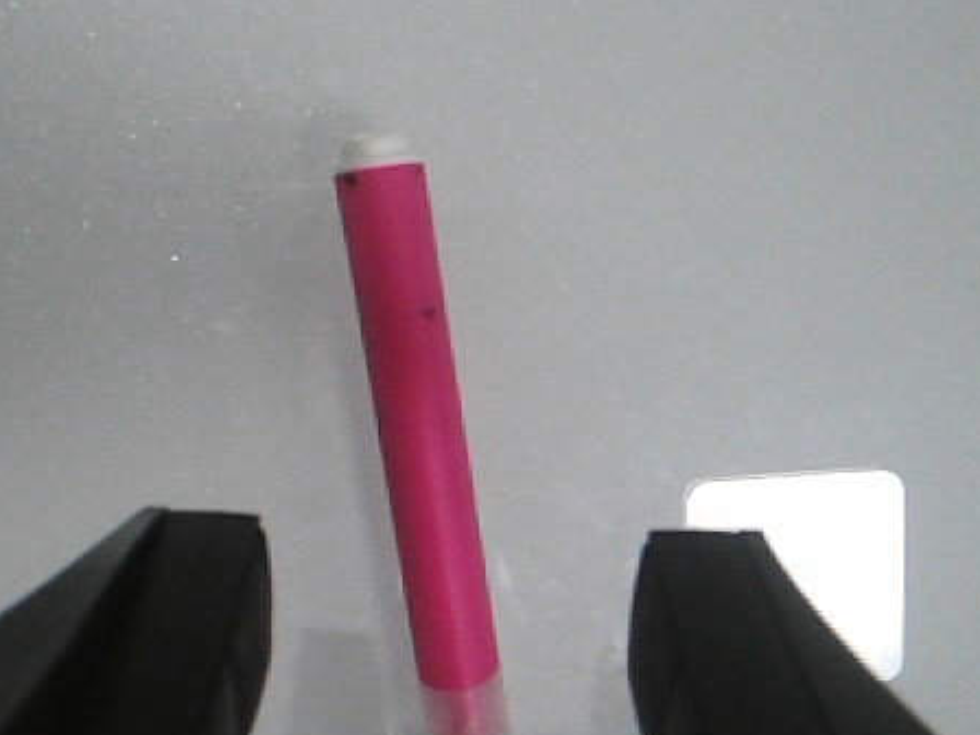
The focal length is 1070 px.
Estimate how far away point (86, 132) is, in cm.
19.1
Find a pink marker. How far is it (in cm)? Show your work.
Pixel: (383, 191)
Edge pixels: (392, 510), (474, 497)
Size in the image = √((474 − 392)² + (510 − 497)²) = 83 px
Real size ≈ 1.5 cm
Depth = focal length × real size ÷ size in the image = 1070 × 1.5 ÷ 83 = 19.3 cm
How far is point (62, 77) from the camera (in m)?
0.19
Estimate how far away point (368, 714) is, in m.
0.21
